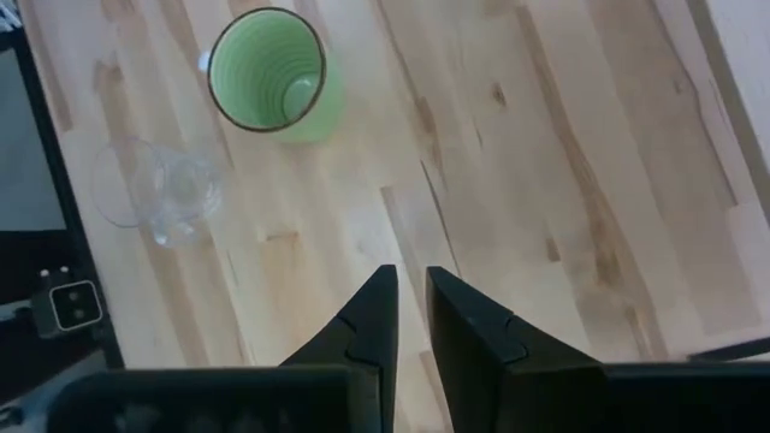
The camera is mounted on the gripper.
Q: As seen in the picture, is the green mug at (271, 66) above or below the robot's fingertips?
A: above
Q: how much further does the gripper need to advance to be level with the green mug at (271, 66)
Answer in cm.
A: 23.3 cm
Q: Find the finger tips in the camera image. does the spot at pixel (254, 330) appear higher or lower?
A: lower
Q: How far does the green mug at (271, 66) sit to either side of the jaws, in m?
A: 0.099 m to the left
